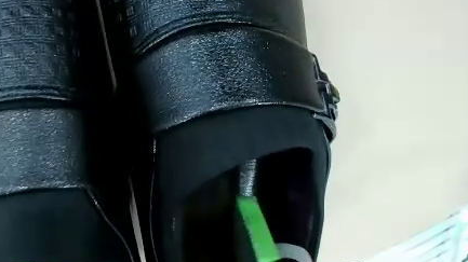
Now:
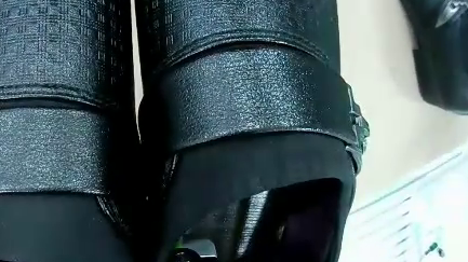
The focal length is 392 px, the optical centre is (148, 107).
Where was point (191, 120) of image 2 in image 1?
moved
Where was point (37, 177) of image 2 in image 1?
moved
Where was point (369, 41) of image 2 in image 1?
out of view
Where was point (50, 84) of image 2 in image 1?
moved
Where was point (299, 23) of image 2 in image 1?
moved
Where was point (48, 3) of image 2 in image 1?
moved
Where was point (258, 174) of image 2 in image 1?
moved
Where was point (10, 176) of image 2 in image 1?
moved
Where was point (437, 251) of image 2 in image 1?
out of view
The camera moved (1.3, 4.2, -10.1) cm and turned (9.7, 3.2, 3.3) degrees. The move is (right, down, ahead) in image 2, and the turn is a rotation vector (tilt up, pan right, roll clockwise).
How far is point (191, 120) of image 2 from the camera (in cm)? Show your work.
Same point in image 1: it moved, so can't triangulate
Estimated depth: about 10.8 cm
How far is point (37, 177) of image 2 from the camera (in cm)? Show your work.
Same point in image 1: it moved, so can't triangulate
Estimated depth: about 9.9 cm
